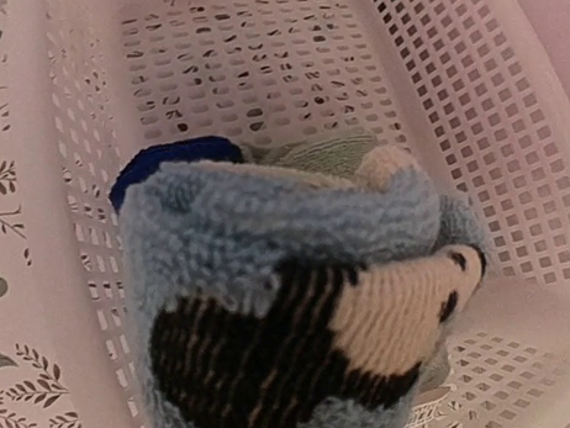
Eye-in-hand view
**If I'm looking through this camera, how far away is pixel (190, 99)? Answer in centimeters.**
25 centimeters

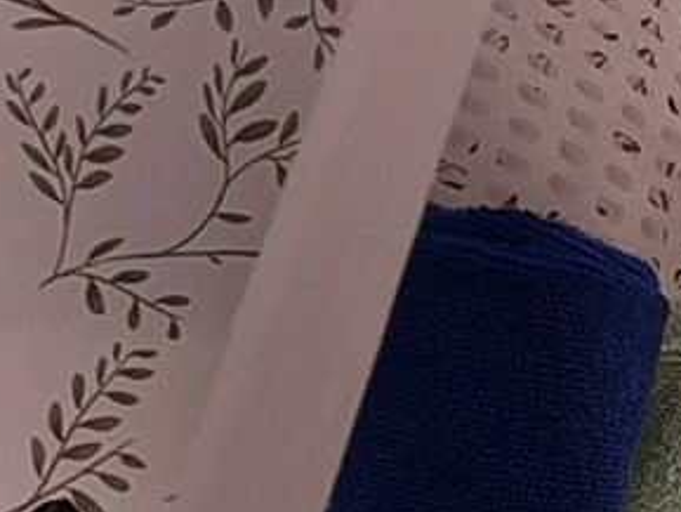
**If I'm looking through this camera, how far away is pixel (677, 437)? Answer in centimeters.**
15 centimeters

